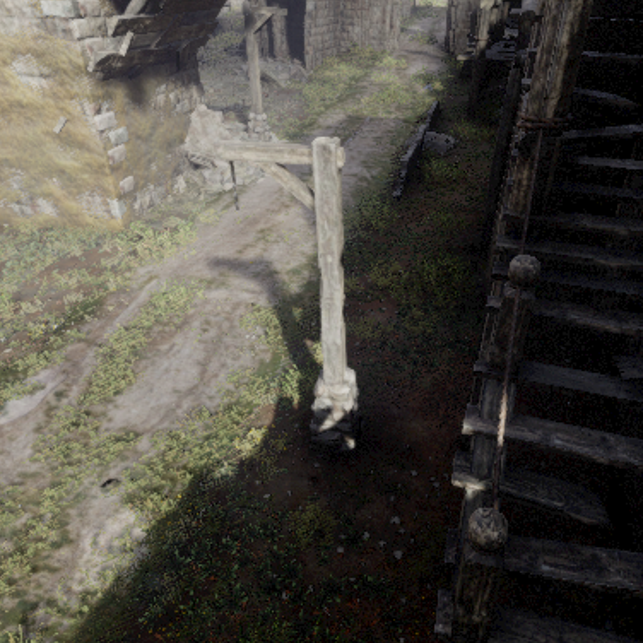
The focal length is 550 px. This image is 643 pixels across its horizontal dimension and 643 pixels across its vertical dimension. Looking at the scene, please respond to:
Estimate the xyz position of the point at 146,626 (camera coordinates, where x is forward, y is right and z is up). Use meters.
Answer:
(6.88, -2.00, -3.58)

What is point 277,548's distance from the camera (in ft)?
24.8

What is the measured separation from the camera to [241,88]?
28.4 meters

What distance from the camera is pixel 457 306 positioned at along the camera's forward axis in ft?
39.6

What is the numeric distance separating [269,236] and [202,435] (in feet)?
23.4

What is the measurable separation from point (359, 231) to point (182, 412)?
7.62 meters

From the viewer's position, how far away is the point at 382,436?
9.05 m

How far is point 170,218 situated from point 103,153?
2362 millimetres

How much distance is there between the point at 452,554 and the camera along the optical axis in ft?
16.0

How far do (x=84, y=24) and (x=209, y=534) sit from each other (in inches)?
470

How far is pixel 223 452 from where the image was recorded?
29.5 feet

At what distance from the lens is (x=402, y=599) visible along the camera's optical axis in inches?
266

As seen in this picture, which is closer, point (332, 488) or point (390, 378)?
point (332, 488)

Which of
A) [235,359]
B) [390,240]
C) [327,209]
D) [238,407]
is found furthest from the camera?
[390,240]

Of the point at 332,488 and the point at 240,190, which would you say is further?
the point at 240,190

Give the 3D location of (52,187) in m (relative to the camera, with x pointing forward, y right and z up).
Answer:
(15.66, -6.98, 3.58)

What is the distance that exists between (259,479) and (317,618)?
239 centimetres

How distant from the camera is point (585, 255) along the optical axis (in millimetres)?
5381

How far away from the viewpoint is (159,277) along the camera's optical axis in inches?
532

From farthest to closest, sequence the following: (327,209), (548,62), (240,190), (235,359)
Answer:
(240,190), (235,359), (327,209), (548,62)

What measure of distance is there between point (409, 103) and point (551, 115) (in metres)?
21.5

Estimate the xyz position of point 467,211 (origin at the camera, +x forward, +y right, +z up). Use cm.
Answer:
(1607, 448, 336)

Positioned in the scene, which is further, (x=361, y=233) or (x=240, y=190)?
(x=240, y=190)
